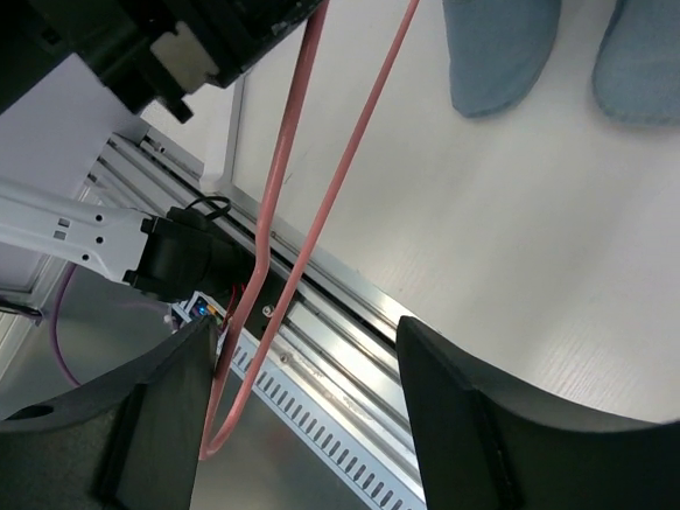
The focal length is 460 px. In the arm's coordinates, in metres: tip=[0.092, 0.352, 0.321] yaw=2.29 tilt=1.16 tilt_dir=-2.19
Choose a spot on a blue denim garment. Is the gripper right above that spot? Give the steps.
Blue denim garment: pixel (637, 70)
Where the gripper would land: (469, 357)
Gap right in the image: about 0.143 m
Gap up in the image: about 0.189 m
Image right, in the arm's axes = (cos(yaw), sin(yaw)) = (cos(2.29), sin(2.29)) = (-0.659, 0.752)
Image up, in the arm's axes = (-sin(yaw), cos(yaw)) = (-0.752, -0.659)
Move = gap right * image right + gap up * image up = 0.143 * (-0.659, 0.752) + 0.189 * (-0.752, -0.659) = (-0.236, -0.017) m
Target = tip + move = (0.092, 0.352) + (-0.236, -0.017) = (-0.144, 0.335) m
Length of the move = sqrt((-0.236)^2 + (-0.017)^2) = 0.237 m
Lined up (within 0.02 m)? 0.237 >= 0.02, so no
